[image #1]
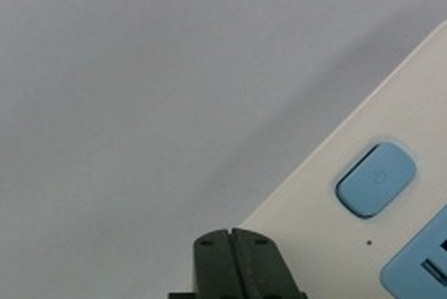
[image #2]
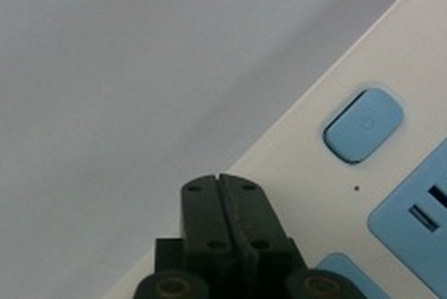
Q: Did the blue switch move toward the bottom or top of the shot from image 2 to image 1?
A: bottom
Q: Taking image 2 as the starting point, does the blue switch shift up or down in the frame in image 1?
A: down
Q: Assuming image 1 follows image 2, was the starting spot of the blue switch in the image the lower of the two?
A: no
